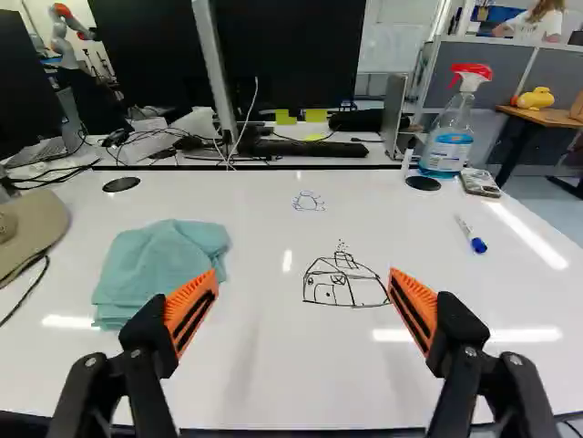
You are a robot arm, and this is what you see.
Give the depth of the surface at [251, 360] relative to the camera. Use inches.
Somewhere near 9.6 in.

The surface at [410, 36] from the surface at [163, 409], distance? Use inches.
My estimate is 205.5 in.

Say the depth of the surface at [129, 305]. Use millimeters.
Around 261 mm.

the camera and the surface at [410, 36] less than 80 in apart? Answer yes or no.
no

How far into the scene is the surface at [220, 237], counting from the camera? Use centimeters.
Approximately 37.1 cm.

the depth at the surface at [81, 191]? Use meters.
0.563 m.

